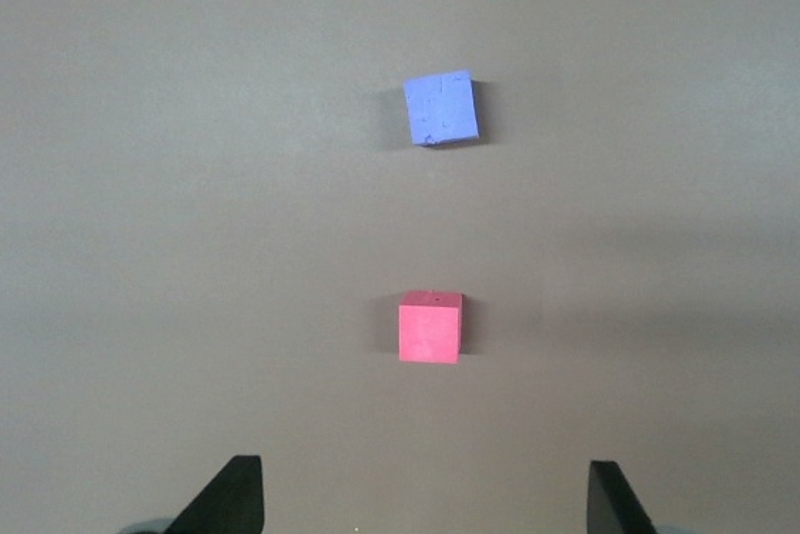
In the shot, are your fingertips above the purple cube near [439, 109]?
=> No.
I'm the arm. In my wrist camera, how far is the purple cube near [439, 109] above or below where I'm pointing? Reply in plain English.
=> Offset is 19.2 centimetres up.
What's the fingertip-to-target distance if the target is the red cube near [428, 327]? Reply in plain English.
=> The fingertips are 39.3 centimetres from the red cube near [428, 327].
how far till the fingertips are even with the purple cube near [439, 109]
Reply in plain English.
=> 36.5 centimetres from the fingertips.
